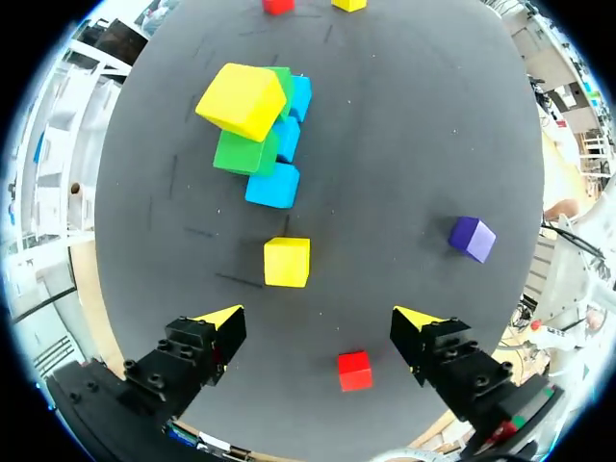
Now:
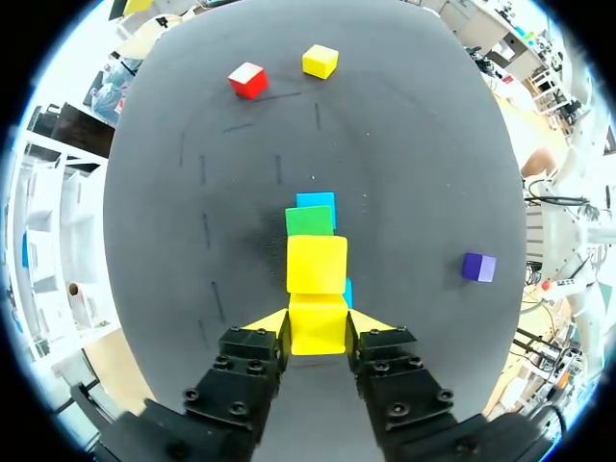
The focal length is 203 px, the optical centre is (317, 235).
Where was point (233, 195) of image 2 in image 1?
hidden
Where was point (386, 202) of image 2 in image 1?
[372, 117]
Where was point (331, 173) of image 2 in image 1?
[322, 76]
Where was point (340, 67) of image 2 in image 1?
[370, 9]
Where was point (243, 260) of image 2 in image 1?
[208, 137]
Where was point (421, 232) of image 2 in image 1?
[406, 163]
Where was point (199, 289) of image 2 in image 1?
[163, 162]
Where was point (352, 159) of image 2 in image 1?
[349, 70]
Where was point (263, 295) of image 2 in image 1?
[212, 175]
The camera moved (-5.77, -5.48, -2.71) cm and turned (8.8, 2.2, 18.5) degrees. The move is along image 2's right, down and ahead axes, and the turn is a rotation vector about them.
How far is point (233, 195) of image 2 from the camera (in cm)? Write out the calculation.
Match in image 1: hidden, so can't triangulate
Depth by eye: about 18.8 cm
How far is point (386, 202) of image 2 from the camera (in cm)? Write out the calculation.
Match in image 1: (372, 117)
Lens distortion: too large to triangulate
Depth by eye: about 19.2 cm
